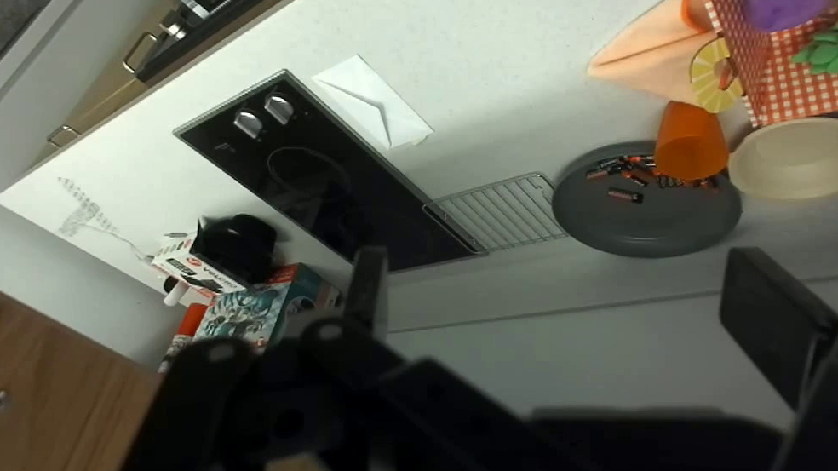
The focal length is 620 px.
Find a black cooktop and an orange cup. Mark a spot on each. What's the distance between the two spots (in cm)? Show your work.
Black cooktop: at (273, 138), depth ~ 99.4 cm
Orange cup: at (689, 149), depth ~ 71.5 cm
Difference across the image ~ 54.6 cm
Depth difference = 99.4 - 71.5 = 27.9 cm
Straight-line distance = sqrt(difference across the image**2 + depth difference**2) = sqrt(54.6**2 + 27.9**2) = 61.3 cm
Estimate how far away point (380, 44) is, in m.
0.790
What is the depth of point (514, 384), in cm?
102.4
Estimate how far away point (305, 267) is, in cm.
134.8
